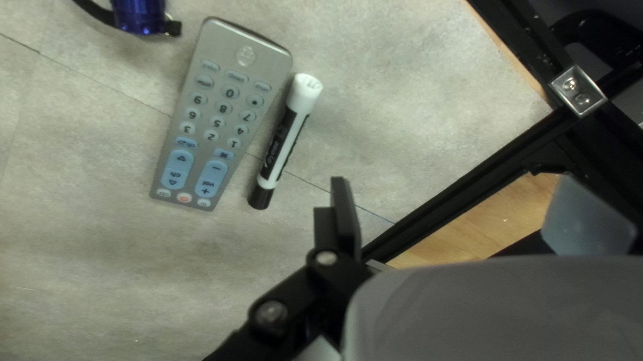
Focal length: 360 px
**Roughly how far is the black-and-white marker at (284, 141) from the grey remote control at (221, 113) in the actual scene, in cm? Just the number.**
4.8

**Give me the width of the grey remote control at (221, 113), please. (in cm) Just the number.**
4.8

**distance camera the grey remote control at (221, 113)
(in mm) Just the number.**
213

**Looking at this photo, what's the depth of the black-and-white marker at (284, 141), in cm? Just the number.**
24.3

